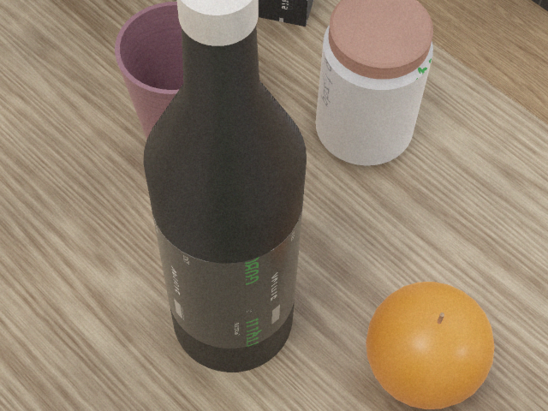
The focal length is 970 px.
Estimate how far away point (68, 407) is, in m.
0.580
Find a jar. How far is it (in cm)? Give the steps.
Position in the image: (372, 78)
Edge pixels: (320, 76), (423, 86)
Size in pixels = √((423 - 320)² + (86 - 76)²) = 103 px
Actual size ≈ 6.5 cm
Depth = focal length × actual size / size in pixels = 970 × 6.5 / 103 = 61.2 cm
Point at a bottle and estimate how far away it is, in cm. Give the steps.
Position in the image: (226, 193)
Edge pixels: (147, 186), (304, 186)
Size in pixels = 304 - 147 = 157 px
Actual size ≈ 7.2 cm
Depth = focal length × actual size / size in pixels = 970 × 7.2 / 157 = 44.5 cm
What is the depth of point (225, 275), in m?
0.474
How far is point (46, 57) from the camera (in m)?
0.711
